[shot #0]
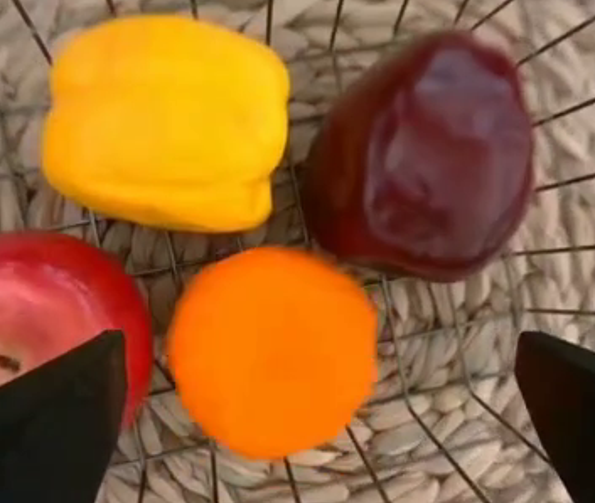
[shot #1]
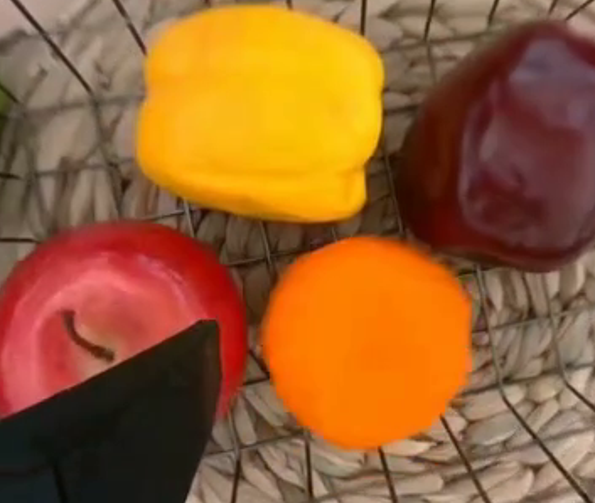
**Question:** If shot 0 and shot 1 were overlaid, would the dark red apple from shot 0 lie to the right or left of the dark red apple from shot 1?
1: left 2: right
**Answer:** 1

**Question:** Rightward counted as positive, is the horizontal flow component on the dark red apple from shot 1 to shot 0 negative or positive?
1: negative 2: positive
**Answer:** 1

